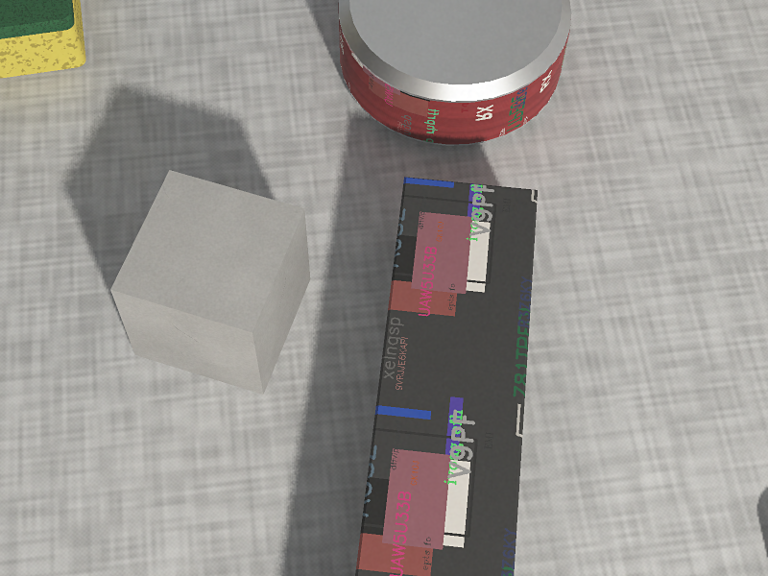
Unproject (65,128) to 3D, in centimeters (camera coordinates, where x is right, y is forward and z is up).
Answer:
(-11.9, 46.8, 6.0)

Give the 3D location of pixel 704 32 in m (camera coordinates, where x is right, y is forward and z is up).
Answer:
(0.126, 0.494, 0.101)

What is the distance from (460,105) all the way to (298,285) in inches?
3.39

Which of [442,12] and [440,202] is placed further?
[442,12]

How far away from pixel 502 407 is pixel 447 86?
12.1cm

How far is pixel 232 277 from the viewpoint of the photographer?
38.6 cm

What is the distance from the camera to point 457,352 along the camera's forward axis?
1.270 ft

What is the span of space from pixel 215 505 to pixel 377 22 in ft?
0.59

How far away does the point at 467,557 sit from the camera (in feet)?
1.17

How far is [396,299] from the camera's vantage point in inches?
15.58

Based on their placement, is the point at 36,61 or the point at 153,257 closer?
the point at 153,257

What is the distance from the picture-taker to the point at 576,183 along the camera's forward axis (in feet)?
1.51

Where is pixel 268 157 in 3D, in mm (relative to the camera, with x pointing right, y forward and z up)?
(-43, 463, 48)

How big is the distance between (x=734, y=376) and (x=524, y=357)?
84mm

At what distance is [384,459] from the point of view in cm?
37.0

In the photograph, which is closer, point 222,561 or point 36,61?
point 222,561

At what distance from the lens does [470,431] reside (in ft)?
1.23

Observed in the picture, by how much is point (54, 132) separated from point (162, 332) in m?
0.11

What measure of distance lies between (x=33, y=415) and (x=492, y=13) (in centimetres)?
21.2

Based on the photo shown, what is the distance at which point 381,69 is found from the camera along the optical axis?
0.44 meters

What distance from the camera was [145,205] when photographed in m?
0.45
